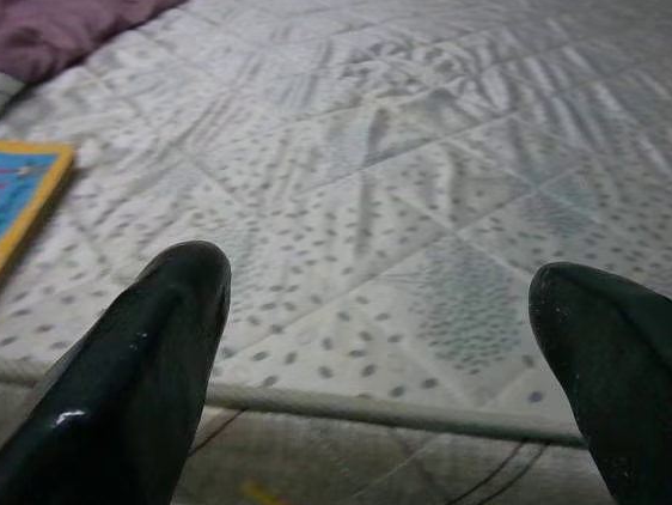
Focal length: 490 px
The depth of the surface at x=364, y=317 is 28 centimeters.
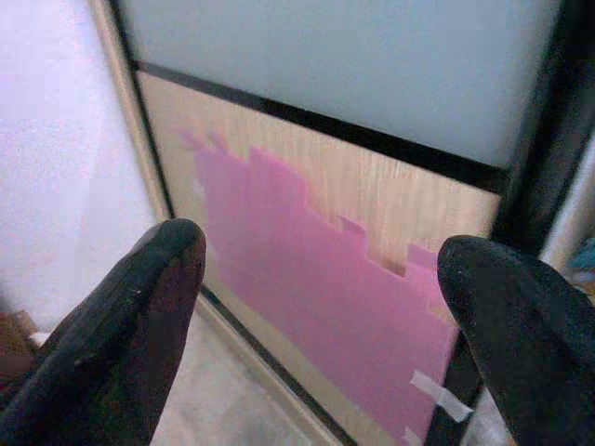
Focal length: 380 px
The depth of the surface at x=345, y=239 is 46 centimeters.
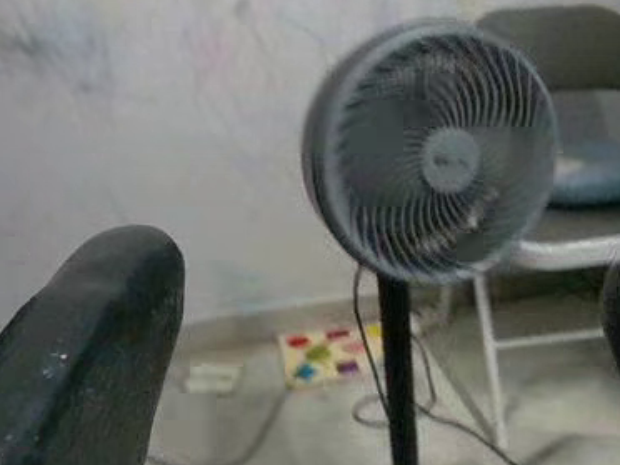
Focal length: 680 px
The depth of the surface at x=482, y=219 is 69 centimeters.
